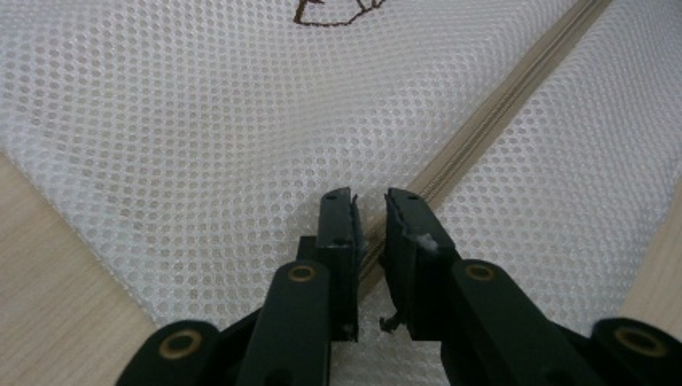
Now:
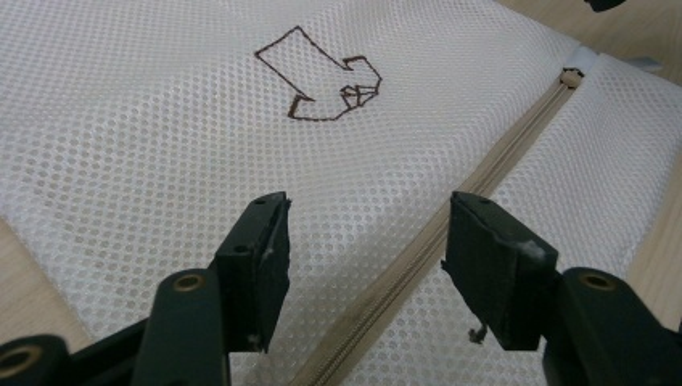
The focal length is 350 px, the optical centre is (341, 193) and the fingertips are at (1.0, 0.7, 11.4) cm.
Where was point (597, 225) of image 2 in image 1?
[645, 136]
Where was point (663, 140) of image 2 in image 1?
out of view
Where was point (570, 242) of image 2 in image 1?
[612, 154]
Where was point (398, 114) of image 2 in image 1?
[420, 16]
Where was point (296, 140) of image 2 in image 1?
[305, 49]
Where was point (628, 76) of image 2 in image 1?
out of view
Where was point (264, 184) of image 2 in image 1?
[273, 99]
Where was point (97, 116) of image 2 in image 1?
[76, 23]
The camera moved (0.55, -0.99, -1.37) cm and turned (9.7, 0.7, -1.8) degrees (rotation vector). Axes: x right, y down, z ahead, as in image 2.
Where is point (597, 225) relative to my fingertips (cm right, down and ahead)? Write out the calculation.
Match in image 1: (645, 136)
Lens distortion: small
Corrected for the turn = (645, 136) rotated by (-9.7, -0.7, 1.8) degrees = (635, 205)
Shift in x = 635 - 597 = 38 px
Pixels from centre = 635 - 341 = 294 px
Depth = (focal length * move right - pixels from centre * move ahead) / shift = (350 * 0.55 - 294 * (-1.37)) / 38 = (192.5 - (-402.78)) / 38 = 595.28 / 38 = 15.7 cm
Right of the camera = (x - centre x) * depth / focal length = (597 - 341) * 15.7 / 350 = 11.5 cm
Down from the camera = (y - centre y) * depth / focal length = (225 - 193) * 15.7 / 350 = 1.4 cm
From the fingertips = (right, down, depth) - fingertips = (11.5, 1.4, 15.7) - (1.0, 0.7, 11.4) = (10.5, 0.7, 4.3) cm
Would the fingertips close on that exact spot? no
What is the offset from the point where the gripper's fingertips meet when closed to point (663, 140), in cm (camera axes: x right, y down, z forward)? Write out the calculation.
Match in image 1: out of view, so can't triangulate
Estimated depth ~ 19.2 cm
Right of the camera ~ 17.9 cm
Down from the camera ~ -2.9 cm
From the fingertips = (right, down, depth) - fingertips = (17.9, -2.9, 19.2) - (1.0, 0.7, 11.4) = (16.9, -3.6, 7.8) cm
Would the fingertips close on that exact spot? no
